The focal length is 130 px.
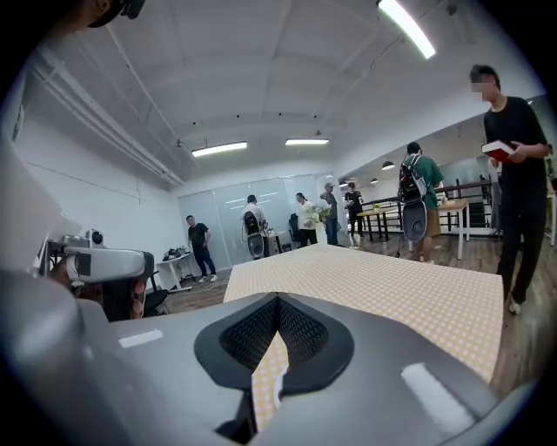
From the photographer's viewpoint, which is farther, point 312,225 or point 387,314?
point 312,225

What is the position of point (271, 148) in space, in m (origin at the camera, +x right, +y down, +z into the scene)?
(-0.235, -2.435, 3.844)

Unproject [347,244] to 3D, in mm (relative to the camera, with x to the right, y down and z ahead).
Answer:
(1756, 496, 3094)

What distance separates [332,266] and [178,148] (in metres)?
4.163

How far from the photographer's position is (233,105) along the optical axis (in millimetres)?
2163

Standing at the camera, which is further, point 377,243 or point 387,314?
point 377,243

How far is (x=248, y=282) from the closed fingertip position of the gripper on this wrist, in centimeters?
62.8

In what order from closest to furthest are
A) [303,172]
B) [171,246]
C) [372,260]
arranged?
[372,260]
[171,246]
[303,172]

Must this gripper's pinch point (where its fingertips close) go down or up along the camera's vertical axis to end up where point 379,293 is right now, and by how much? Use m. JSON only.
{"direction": "down", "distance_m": 0.166}

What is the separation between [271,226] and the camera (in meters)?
3.830

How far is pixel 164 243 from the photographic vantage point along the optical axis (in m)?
2.470

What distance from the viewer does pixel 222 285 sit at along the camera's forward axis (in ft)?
7.889

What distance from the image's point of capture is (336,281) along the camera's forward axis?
0.483 meters

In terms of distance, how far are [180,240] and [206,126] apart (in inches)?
117.73

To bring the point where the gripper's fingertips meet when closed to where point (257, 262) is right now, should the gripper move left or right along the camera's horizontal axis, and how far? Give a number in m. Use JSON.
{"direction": "left", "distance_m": 0.159}

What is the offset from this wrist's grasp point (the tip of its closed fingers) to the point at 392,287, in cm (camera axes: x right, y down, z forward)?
(38.1, 15.5, 22.1)

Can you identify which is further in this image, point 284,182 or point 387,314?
point 284,182

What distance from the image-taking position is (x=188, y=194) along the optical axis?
10.566 ft

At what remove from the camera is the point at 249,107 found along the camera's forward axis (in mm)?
2338

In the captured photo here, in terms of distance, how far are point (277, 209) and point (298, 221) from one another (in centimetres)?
93.7

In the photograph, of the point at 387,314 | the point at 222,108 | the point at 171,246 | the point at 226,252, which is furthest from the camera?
the point at 226,252

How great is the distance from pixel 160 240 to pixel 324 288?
338.5 centimetres

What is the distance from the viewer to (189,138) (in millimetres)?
2392

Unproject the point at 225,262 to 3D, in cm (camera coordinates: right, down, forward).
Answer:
(-148.1, 106.5, 348.1)

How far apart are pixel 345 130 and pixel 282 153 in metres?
2.231

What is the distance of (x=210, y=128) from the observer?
96.93 inches

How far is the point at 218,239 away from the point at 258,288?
3.280 meters
